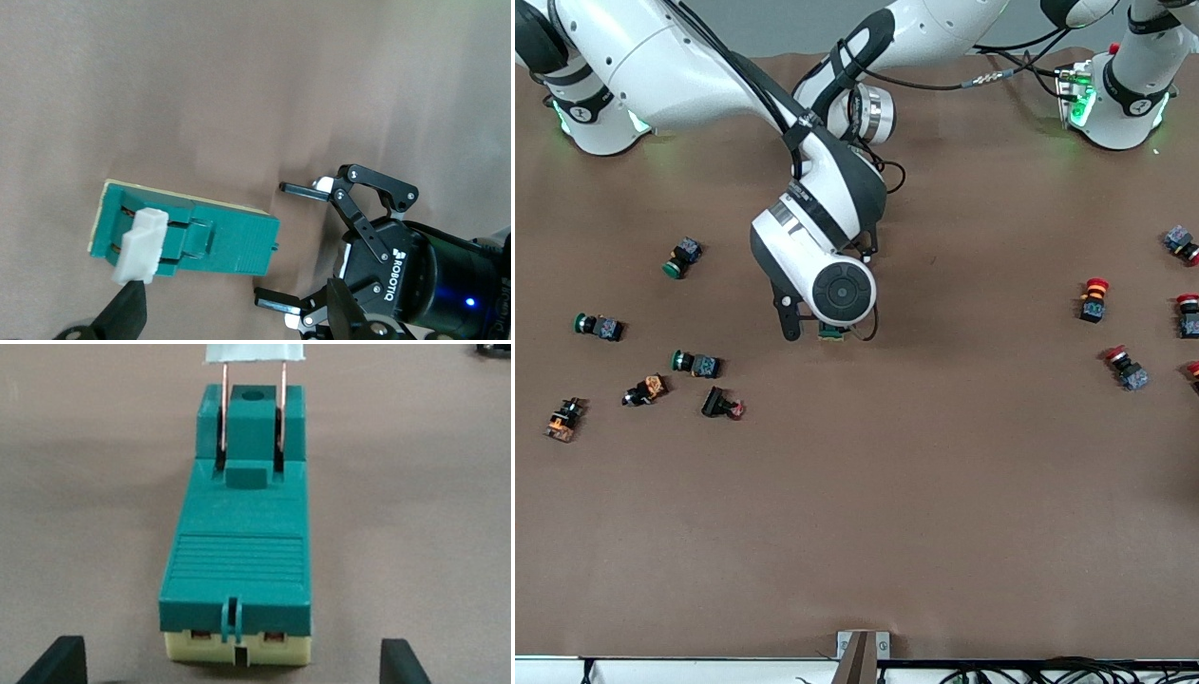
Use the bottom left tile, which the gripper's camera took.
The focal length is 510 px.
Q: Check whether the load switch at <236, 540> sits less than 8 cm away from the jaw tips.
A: Yes.
